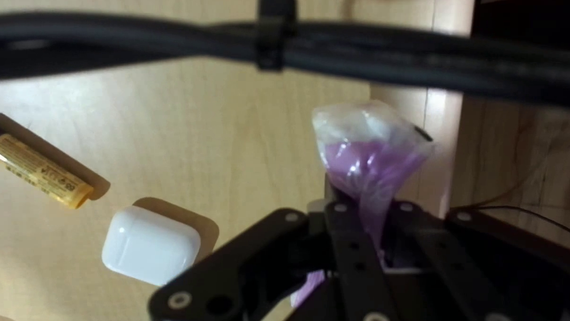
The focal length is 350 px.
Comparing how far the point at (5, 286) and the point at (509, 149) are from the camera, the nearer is the point at (5, 286).
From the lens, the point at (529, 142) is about 100 cm away.
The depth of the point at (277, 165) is 21 cm.
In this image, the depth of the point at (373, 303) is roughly 7 cm.
